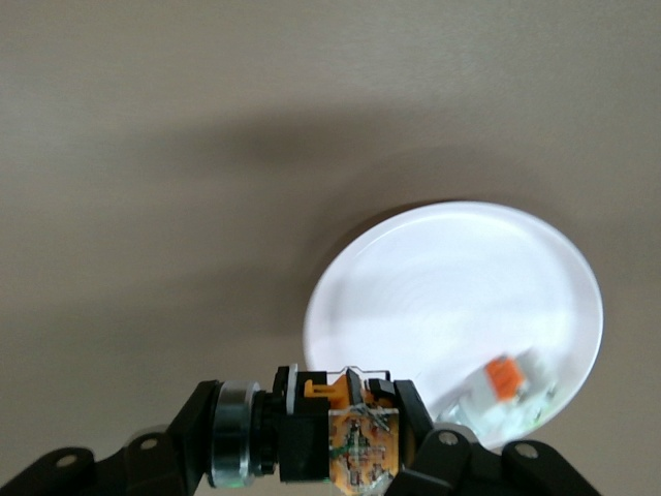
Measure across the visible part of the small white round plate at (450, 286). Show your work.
Real span ≈ 18.1 cm
Edge pixels: (337, 255), (591, 367)
Span in the image = √((591 - 337)² + (367 - 255)²) = 278 px
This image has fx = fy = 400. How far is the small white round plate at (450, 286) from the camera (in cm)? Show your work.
Distance from the camera = focal length · real span / span in the image = 400 · 18.1 / 278 = 26.0 cm
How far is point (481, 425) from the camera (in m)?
0.261
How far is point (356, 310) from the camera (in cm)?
26.7
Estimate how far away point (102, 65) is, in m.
0.227
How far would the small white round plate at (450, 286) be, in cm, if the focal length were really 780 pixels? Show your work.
Distance from the camera = focal length · real span / span in the image = 780 · 18.1 / 278 = 50.8 cm
